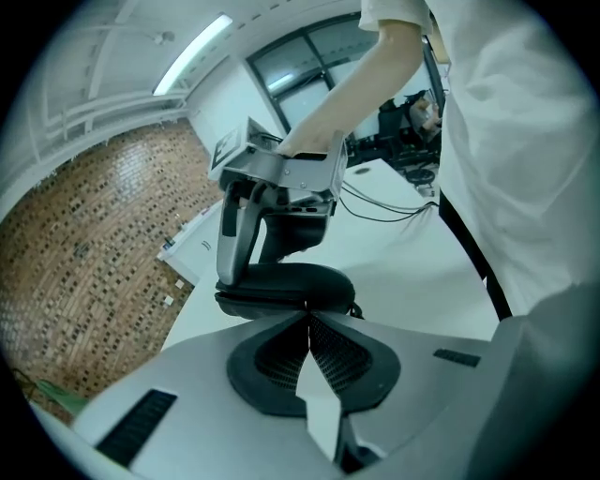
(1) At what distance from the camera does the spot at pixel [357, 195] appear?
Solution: That's 14.0 inches.
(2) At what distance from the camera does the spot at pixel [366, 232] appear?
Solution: That's 9.9 inches.
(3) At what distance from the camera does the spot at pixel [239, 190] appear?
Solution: That's 5.2 inches.
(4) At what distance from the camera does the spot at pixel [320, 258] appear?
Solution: That's 9.9 inches.
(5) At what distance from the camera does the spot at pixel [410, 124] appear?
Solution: That's 68.2 inches.
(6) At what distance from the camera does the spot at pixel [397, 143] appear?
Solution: That's 67.1 inches.
